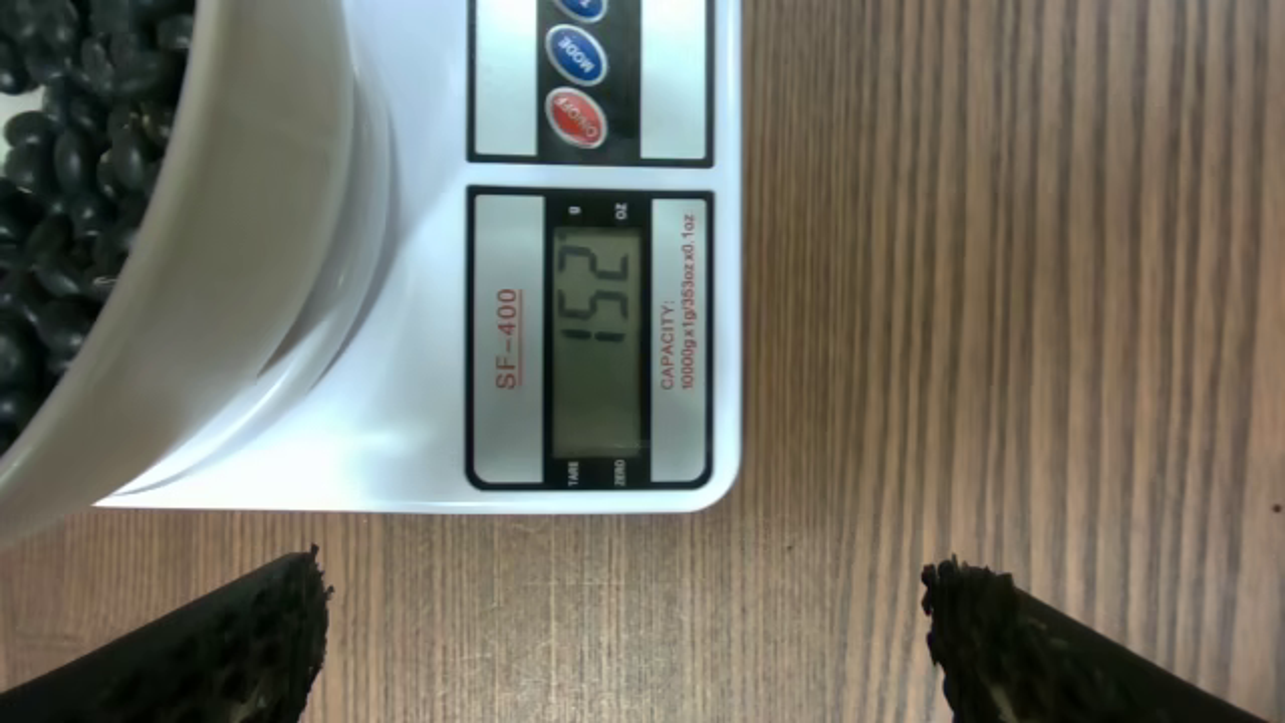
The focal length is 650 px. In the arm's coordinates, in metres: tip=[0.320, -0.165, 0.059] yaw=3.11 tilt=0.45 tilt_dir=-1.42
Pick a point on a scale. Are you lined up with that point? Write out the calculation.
Scale: at (529, 388)
Spot straight below the gripper: (661, 508)
Error right in the picture ~ -0.030 m
Error up in the picture ~ 0.027 m
Picture right, in the arm's axes = (cos(yaw), sin(yaw)) = (cos(3.11), sin(3.11)) = (-1.000, 0.032)
Picture up, in the arm's axes = (-sin(yaw), cos(yaw)) = (-0.032, -1.000)
Move = error right * picture right + error up * picture up = -0.030 * (-1.000, 0.032) + 0.027 * (-0.032, -1.000) = (0.029, -0.028) m
Target = tip + move = (0.320, -0.165) + (0.029, -0.028) = (0.349, -0.193) m
Length of the move = sqrt(0.029**2 + (-0.028)**2) = 0.040 m
Lined up (within 0.02 m)? 0.040 >= 0.02, so no
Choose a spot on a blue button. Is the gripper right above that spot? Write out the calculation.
Blue button: at (577, 57)
Spot straight below the gripper: (661, 508)
Error right in the picture ~ -0.020 m
Error up in the picture ~ 0.102 m
Picture right, in the arm's axes = (cos(yaw), sin(yaw)) = (cos(3.11), sin(3.11)) = (-1.000, 0.032)
Picture up, in the arm's axes = (-sin(yaw), cos(yaw)) = (-0.032, -1.000)
Move = error right * picture right + error up * picture up = -0.020 * (-1.000, 0.032) + 0.102 * (-0.032, -1.000) = (0.017, -0.103) m
Target = tip + move = (0.320, -0.165) + (0.017, -0.103) = (0.337, -0.268) m
Length of the move = sqrt(0.017**2 + (-0.103)**2) = 0.104 m
Lined up (within 0.02 m)? 0.104 >= 0.02, so no
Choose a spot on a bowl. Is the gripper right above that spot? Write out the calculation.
Bowl: at (221, 272)
Spot straight below the gripper: (661, 508)
Error right in the picture ~ -0.053 m
Error up in the picture ~ 0.044 m
Picture right, in the arm's axes = (cos(yaw), sin(yaw)) = (cos(3.11), sin(3.11)) = (-1.000, 0.032)
Picture up, in the arm's axes = (-sin(yaw), cos(yaw)) = (-0.032, -1.000)
Move = error right * picture right + error up * picture up = -0.053 * (-1.000, 0.032) + 0.044 * (-0.032, -1.000) = (0.052, -0.046) m
Target = tip + move = (0.320, -0.165) + (0.052, -0.046) = (0.372, -0.211) m
Length of the move = sqrt(0.052**2 + (-0.046)**2) = 0.069 m
Lined up (within 0.02 m)? 0.069 >= 0.02, so no
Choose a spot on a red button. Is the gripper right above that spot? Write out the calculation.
Red button: at (577, 119)
Spot straight below the gripper: (661, 508)
Error right in the picture ~ -0.020 m
Error up in the picture ~ 0.087 m
Picture right, in the arm's axes = (cos(yaw), sin(yaw)) = (cos(3.11), sin(3.11)) = (-1.000, 0.032)
Picture up, in the arm's axes = (-sin(yaw), cos(yaw)) = (-0.032, -1.000)
Move = error right * picture right + error up * picture up = -0.020 * (-1.000, 0.032) + 0.087 * (-0.032, -1.000) = (0.017, -0.088) m
Target = tip + move = (0.320, -0.165) + (0.017, -0.088) = (0.337, -0.253) m
Length of the move = sqrt(0.017**2 + (-0.088)**2) = 0.090 m
Lined up (within 0.02 m)? 0.090 >= 0.02, so no
